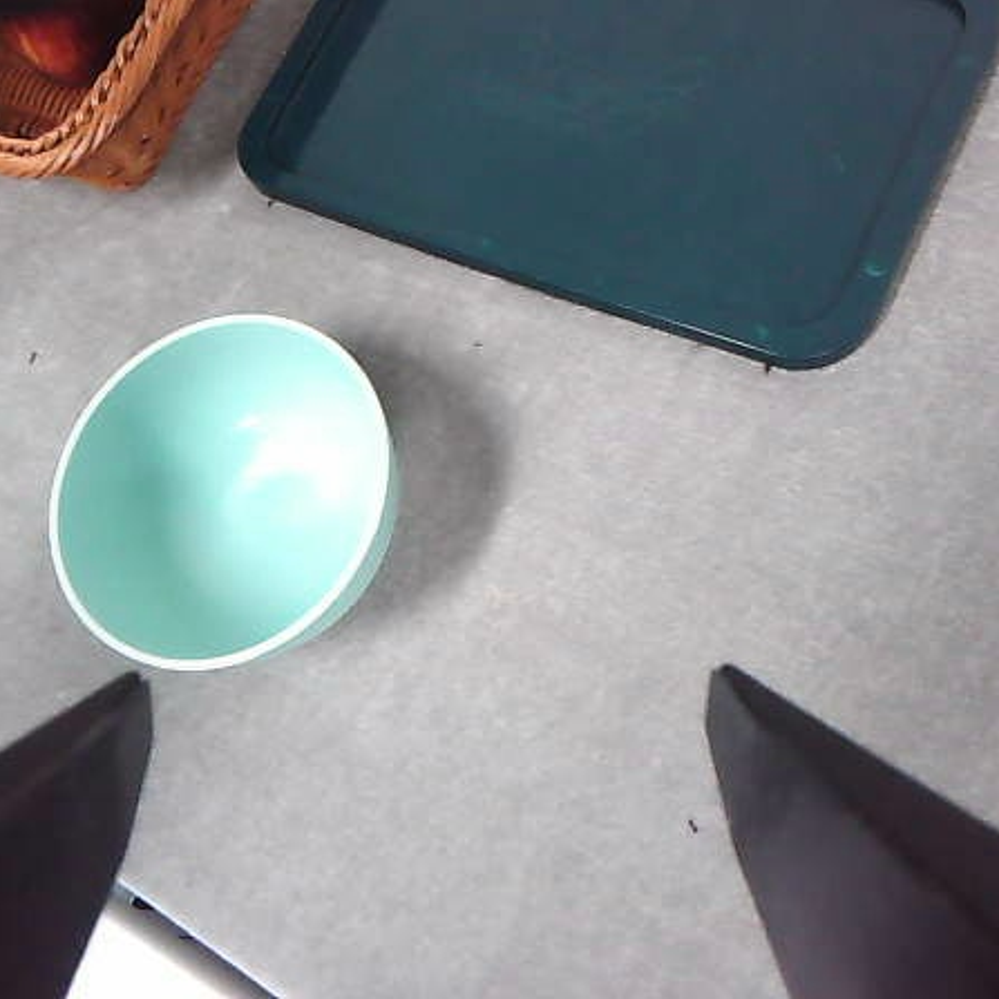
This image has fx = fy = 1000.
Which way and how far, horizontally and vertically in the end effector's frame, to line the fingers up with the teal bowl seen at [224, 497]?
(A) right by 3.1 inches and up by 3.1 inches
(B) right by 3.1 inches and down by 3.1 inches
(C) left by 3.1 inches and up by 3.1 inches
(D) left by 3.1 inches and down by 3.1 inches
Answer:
(D) left by 3.1 inches and down by 3.1 inches
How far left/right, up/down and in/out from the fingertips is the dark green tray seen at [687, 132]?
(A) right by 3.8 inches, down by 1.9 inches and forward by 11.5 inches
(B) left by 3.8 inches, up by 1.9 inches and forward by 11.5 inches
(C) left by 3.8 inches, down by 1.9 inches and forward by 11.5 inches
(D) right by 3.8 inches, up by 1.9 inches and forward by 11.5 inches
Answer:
(D) right by 3.8 inches, up by 1.9 inches and forward by 11.5 inches
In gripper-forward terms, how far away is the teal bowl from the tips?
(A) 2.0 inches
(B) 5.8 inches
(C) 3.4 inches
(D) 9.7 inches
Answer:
(D) 9.7 inches
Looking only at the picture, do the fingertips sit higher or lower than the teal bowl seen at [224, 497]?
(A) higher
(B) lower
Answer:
(B) lower
